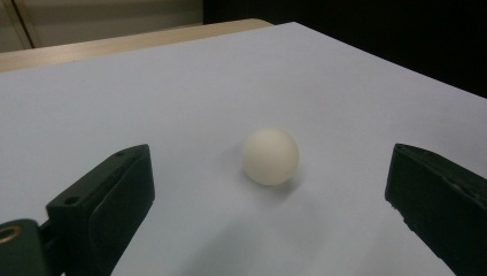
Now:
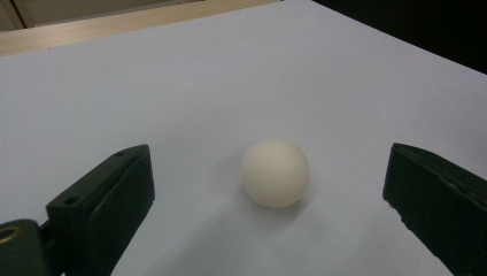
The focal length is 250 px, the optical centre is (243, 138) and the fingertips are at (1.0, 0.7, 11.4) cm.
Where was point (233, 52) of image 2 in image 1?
[232, 66]
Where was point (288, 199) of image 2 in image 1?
[282, 177]
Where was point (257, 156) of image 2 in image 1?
[255, 141]
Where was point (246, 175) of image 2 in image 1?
[245, 159]
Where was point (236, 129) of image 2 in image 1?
[235, 127]
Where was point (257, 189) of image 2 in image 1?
[256, 167]
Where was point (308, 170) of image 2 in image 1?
[298, 154]
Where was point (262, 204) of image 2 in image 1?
[260, 182]
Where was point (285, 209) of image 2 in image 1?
[280, 187]
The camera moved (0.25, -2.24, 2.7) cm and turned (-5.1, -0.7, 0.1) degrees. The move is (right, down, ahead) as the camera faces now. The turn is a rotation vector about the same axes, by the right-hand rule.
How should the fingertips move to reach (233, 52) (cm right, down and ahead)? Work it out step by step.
In image 1: (232, 66)
Lens distortion: small
With the camera's turn undone = (232, 66) rotated by (5.1, 0.7, -0.1) degrees = (235, 41)
Shift in y = 41 − 52 = -11 px
Pixels from centre = 41 − 138 = -97 px
Depth = (focal length × move down − pixels from centre × move ahead) / shift = (250 × (-2.24) − (-97) × 2.7) / (-11) = (-560 − (-261.9)) / (-11) = -298.1 / (-11) = 27.1 cm
Right of the camera = (x − centre x) × depth / focal length = (233 − 243) × 27.1 / 250 = -1.1 cm
Down from the camera = (y − centre y) × depth / focal length = (52 − 138) × 27.1 / 250 = -9.3 cm
From the fingertips = (right, down, depth) − fingertips = (-1.1, -9.3, 27.1) − (1.0, 0.7, 11.4) = (-2.1, -10.0, 15.7) cm
Between the fingers? no
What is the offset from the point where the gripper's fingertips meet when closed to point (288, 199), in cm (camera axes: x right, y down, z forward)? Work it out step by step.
In image 1: (282, 177)
Lens distortion: small
With the camera's turn undone = (282, 177) rotated by (5.1, 0.7, -0.1) degrees = (285, 154)
Shift in y = 154 − 199 = -45 px
Pixels from centre = 154 − 138 = 16 px
Depth = (focal length × move down − pixels from centre × move ahead) / shift = (250 × (-2.24) − 16 × 2.7) / (-45) = (-560 − 43.2) / (-45) = -603.2 / (-45) = 13.4 cm
Right of the camera = (x − centre x) × depth / focal length = (288 − 243) × 13.4 / 250 = 2.4 cm
Down from the camera = (y − centre y) × depth / focal length = (199 − 138) × 13.4 / 250 = 3.3 cm
From the fingertips = (right, down, depth) − fingertips = (2.4, 3.3, 13.4) − (1.0, 0.7, 11.4) = (1.4, 2.6, 2.0) cm
Between the fingers? no
